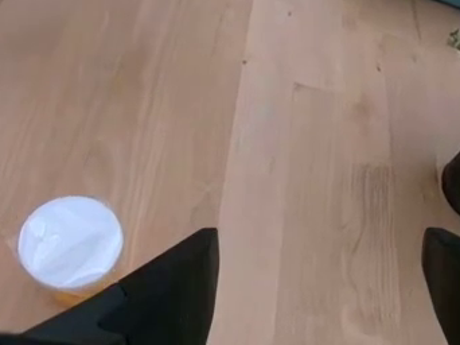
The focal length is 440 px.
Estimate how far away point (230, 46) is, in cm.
37.6
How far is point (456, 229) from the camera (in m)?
0.365
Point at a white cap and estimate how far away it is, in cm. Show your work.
Location: (70, 236)
Edge pixels: (70, 197), (70, 289)
Apparent size = 289 − 197 = 92 px
Real size ≈ 4.3 cm
Distance from the camera = focal length × real size ÷ apparent size = 440 × 4.3 ÷ 92 = 20.6 cm
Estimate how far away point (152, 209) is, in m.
0.288
